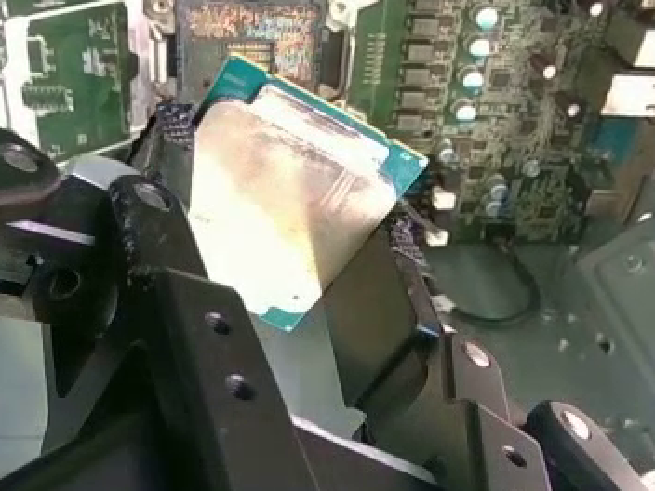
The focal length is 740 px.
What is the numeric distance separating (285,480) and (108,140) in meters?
0.273

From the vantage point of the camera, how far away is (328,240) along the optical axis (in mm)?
149

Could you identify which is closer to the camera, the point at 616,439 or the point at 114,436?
the point at 114,436

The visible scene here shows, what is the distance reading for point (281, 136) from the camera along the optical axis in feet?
0.454

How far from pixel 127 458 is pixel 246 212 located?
0.078 metres

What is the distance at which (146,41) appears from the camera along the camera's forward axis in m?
0.284

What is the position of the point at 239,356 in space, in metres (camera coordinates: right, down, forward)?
(-0.010, 0.012, 0.083)

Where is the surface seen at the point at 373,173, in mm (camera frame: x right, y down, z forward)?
(8, -14, 145)

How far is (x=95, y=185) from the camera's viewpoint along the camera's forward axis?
115mm

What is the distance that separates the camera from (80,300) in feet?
0.345

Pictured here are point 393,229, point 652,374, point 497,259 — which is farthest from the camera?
point 497,259

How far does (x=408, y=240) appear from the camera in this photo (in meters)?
0.150

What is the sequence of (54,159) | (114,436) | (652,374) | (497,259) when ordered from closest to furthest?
(114,436) → (652,374) → (54,159) → (497,259)

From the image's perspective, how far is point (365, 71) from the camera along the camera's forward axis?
310 millimetres

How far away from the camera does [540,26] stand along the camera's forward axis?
0.307 metres

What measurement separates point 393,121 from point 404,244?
18.5 cm

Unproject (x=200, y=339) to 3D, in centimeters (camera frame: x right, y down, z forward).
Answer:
(-1.4, 1.0, 8.1)

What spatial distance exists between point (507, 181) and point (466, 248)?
3.8 centimetres

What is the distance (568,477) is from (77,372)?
0.232ft

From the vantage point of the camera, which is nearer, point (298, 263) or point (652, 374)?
point (298, 263)

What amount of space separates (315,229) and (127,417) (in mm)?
77

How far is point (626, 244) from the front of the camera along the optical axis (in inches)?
12.17
